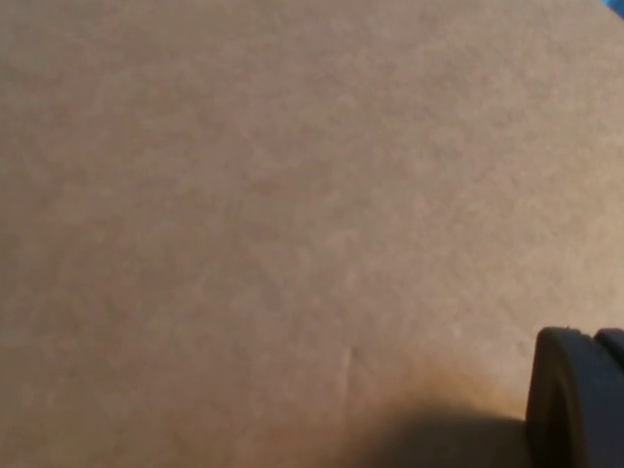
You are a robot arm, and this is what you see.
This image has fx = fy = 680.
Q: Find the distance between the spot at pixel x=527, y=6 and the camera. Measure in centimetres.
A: 21.1 centimetres
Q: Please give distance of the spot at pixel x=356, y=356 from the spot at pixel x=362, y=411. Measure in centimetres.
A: 1.1 centimetres
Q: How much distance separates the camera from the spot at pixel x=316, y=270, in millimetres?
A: 134 millimetres
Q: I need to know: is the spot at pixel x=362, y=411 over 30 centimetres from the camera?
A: No
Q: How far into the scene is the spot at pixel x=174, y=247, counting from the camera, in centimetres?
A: 12.8 centimetres
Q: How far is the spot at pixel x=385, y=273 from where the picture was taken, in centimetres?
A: 13.9 centimetres
